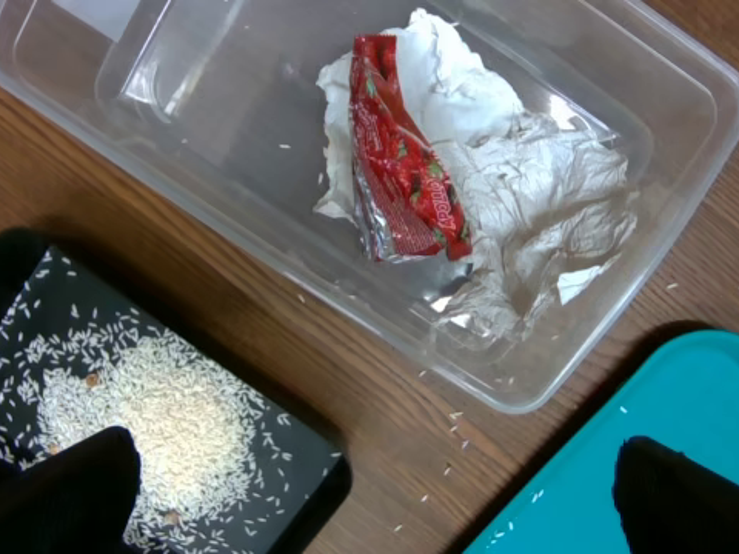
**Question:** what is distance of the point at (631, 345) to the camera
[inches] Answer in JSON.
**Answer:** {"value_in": 13.1}

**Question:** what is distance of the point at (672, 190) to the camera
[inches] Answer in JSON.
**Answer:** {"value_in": 9.1}

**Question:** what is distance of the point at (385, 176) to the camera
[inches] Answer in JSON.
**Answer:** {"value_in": 10.9}

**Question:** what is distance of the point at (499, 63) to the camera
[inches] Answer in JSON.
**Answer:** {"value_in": 12.2}

